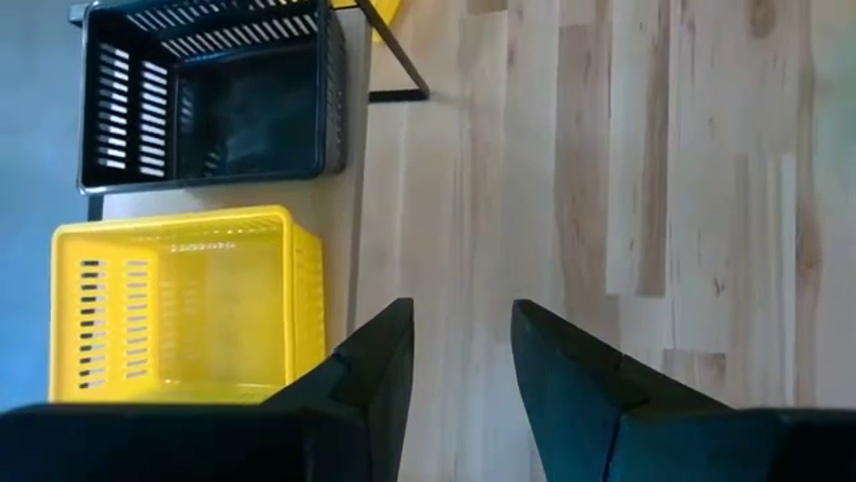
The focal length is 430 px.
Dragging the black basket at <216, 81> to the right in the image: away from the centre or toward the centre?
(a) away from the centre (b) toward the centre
b
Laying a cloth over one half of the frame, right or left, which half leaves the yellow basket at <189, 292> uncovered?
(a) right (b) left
a
